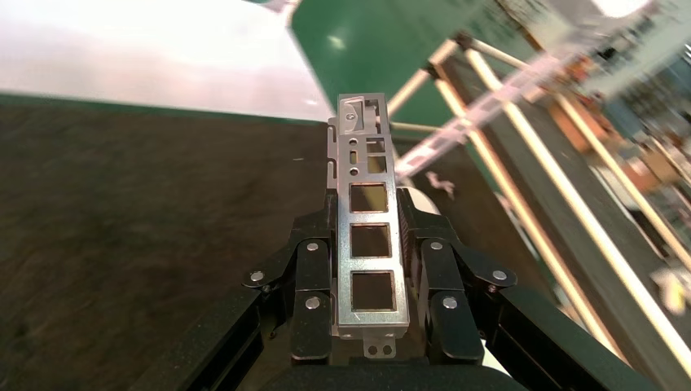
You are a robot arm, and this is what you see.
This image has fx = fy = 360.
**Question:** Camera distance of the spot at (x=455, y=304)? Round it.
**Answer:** 0.09m.

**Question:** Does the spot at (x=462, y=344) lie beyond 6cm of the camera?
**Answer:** Yes.

